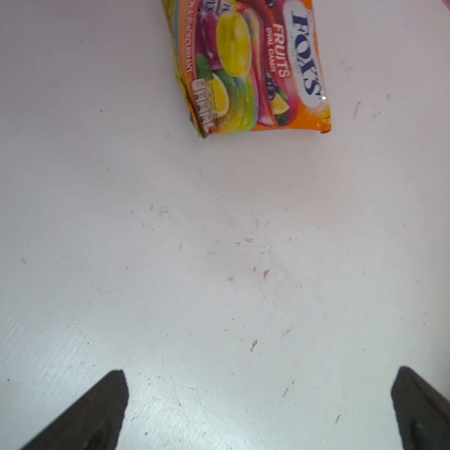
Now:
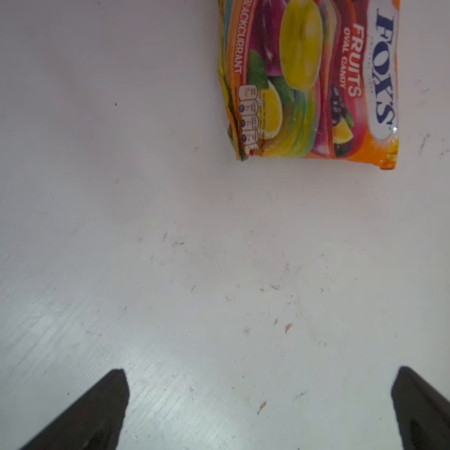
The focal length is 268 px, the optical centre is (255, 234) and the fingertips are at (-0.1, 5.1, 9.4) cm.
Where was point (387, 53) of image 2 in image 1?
[306, 42]
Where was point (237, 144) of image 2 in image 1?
[197, 125]
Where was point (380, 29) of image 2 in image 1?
[297, 25]
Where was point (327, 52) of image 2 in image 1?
[256, 47]
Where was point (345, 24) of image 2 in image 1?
[266, 25]
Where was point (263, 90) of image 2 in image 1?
[210, 80]
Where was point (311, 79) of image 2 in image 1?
[246, 68]
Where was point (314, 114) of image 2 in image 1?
[253, 93]
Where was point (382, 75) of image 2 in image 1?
[306, 59]
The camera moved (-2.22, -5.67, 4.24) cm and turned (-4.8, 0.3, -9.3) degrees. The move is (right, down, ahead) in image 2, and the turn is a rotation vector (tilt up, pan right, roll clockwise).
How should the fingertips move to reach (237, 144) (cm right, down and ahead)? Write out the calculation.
Same point in image 1: (197, 125)
Lens distortion: small
Corrected for the turn = (197, 125) rotated by (4.8, -0.3, 9.3) degrees = (214, 89)
Disparity in y = 89 - 144 = -55 px
Pixels from centre = 89 - 234 = -145 px
Depth = (focal length * move down - pixels from centre * move ahead) / disparity = (268 * (-5.67) - (-145) * 4.24) / (-55) = (-1519.56 - (-614.8)) / (-55) = -904.76 / (-55) = 16.5 cm
Right of the camera: about -1.1 cm
Down from the camera: about -5.2 cm
Offset = (right, down, depth) - fingertips = (-1.1, -5.2, 16.5) - (-0.1, 5.1, 9.4) = (-1.0, -10.3, 7.1) cm
Is that point where the fingertips would close? no
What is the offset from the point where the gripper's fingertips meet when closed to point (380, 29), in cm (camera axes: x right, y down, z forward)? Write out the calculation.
Same point in image 1: (297, 25)
Lens distortion: small, but non-square pixels can throw off triangulation
Depth by eye: about 19.6 cm
Right of the camera: about 9.2 cm
Down from the camera: about -14.1 cm
Offset = (right, down, depth) - fingertips = (9.2, -14.1, 19.6) - (-0.1, 5.1, 9.4) = (9.3, -19.2, 10.2) cm
Is that point where the fingertips would close? no
